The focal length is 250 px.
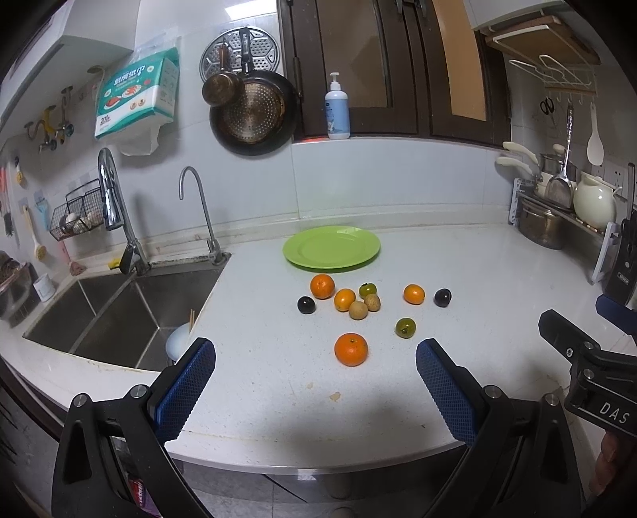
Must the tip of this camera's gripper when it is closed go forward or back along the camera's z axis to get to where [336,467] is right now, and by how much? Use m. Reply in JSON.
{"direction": "forward", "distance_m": 0.048}

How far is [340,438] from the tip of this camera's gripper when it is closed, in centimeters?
15.5

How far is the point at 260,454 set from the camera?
0.191 m

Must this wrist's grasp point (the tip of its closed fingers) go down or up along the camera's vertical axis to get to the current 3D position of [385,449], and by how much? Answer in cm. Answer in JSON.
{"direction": "down", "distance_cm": 14.0}

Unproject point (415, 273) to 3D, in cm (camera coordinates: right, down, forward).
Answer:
(19.5, 0.6, 45.1)

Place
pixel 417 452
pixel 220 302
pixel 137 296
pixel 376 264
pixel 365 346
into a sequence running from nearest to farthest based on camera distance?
pixel 417 452 < pixel 365 346 < pixel 220 302 < pixel 376 264 < pixel 137 296

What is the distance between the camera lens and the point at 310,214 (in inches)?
25.76

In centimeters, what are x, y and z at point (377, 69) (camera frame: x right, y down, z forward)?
(17.8, -58.0, 51.1)

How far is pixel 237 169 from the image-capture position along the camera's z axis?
582 millimetres

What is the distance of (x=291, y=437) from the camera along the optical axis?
8.20 inches

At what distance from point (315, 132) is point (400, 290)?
48.1 centimetres

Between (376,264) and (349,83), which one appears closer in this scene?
(376,264)

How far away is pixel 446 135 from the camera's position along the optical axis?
23.33 inches

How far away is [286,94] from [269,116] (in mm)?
68

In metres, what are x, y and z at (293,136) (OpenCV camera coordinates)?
(-0.060, -0.361, 0.585)

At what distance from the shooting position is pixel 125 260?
51.2cm

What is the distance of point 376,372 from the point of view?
27.1cm

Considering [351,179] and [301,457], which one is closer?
[301,457]

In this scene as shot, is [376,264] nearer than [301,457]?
No

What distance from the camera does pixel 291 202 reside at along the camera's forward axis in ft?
2.087

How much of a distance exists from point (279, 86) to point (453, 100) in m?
0.533

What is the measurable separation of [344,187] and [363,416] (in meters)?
0.545

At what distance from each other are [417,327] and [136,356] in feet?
2.387

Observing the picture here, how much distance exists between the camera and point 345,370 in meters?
0.281

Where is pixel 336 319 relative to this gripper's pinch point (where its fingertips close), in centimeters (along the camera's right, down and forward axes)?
(3.2, 4.0, 23.3)

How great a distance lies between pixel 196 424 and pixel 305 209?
1.844 feet

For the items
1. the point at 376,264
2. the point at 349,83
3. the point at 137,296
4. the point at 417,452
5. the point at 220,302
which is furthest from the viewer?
the point at 137,296
